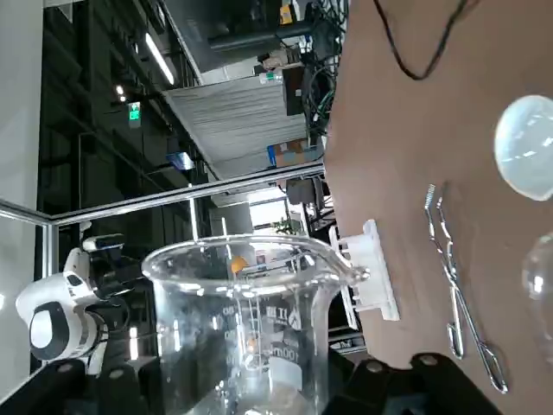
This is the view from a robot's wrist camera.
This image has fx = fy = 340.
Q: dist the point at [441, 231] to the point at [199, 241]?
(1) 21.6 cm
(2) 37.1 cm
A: 2
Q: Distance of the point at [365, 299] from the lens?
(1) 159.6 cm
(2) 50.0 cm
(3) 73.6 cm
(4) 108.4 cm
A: 3
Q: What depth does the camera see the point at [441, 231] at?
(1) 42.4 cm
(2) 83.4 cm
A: 1
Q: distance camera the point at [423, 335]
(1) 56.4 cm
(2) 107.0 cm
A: 1
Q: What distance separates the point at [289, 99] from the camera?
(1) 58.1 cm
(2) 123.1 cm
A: 2
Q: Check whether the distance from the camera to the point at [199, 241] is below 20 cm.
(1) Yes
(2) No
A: 1
